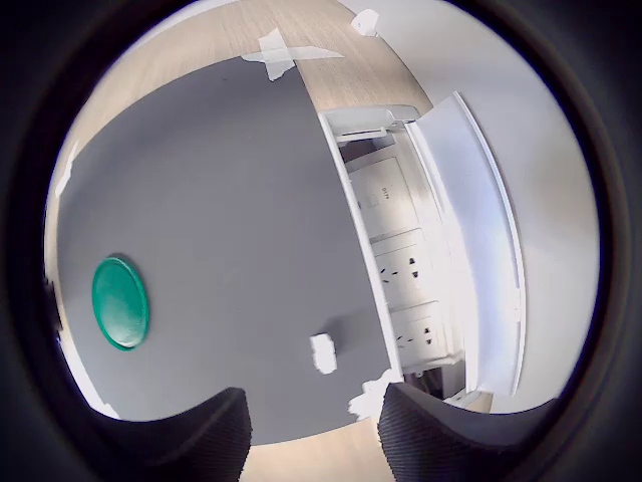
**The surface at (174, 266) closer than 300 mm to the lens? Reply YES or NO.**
YES

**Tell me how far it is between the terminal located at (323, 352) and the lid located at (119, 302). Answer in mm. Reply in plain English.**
The real-world distance between the terminal located at (323, 352) and the lid located at (119, 302) is approximately 187 mm.

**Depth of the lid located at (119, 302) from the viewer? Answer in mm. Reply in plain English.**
Measured from the camera, the lid located at (119, 302) is 173 mm away.

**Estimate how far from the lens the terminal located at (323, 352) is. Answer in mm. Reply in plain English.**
Seen from the camera, the terminal located at (323, 352) lies at a depth of 207 mm.

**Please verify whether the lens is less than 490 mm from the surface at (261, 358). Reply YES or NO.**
YES

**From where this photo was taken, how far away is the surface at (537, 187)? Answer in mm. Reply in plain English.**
The surface at (537, 187) sits 142 mm from the camera.

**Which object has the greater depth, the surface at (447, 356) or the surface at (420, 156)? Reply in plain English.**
When the surface at (447, 356) and the surface at (420, 156) are compared by camera distance, the farther is the surface at (447, 356).

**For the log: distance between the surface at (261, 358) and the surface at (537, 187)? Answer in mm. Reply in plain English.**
The distance from the surface at (261, 358) to the surface at (537, 187) is 259 mm.

